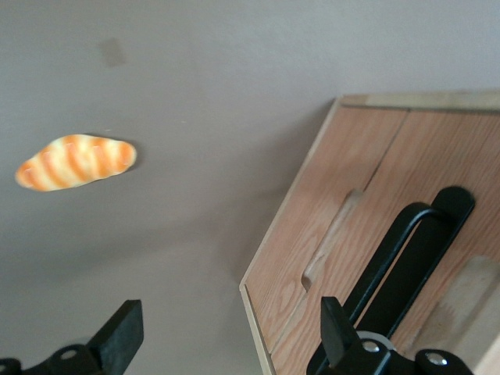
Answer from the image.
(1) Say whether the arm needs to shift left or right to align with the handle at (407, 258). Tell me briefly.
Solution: Right, as far as I can tell.
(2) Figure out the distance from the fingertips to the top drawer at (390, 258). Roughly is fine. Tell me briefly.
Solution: 12 centimetres.
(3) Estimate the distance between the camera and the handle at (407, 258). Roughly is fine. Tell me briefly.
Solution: 23 centimetres from the camera.
